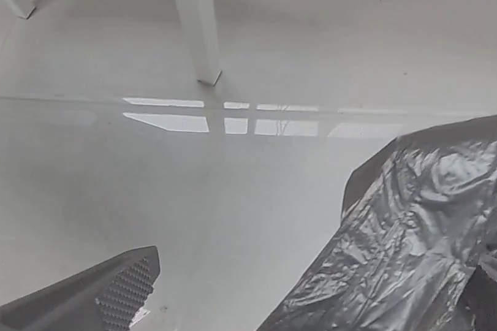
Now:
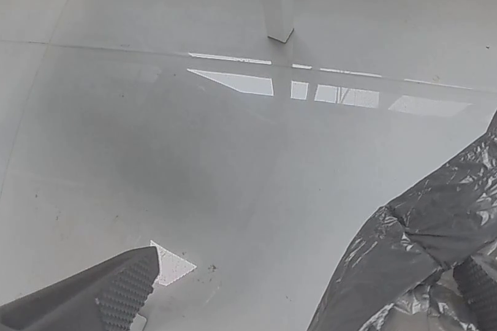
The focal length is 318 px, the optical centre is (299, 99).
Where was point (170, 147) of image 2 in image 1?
[111, 194]
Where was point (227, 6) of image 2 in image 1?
[157, 52]
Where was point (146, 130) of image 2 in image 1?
[86, 179]
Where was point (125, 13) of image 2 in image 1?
[58, 62]
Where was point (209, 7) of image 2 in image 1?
[140, 53]
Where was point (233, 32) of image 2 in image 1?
[165, 77]
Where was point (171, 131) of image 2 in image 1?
[111, 178]
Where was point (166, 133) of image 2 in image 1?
[105, 180]
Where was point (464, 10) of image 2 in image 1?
[382, 40]
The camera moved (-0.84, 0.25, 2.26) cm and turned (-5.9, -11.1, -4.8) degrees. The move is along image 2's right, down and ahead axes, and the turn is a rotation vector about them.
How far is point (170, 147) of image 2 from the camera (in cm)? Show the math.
Same point in image 1: (111, 194)
Lens distortion: too large to triangulate
Depth by eye ≈ 33.7 cm
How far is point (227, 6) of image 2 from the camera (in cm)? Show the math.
Same point in image 1: (157, 52)
Lens distortion: too large to triangulate
Depth by eye ≈ 40.5 cm
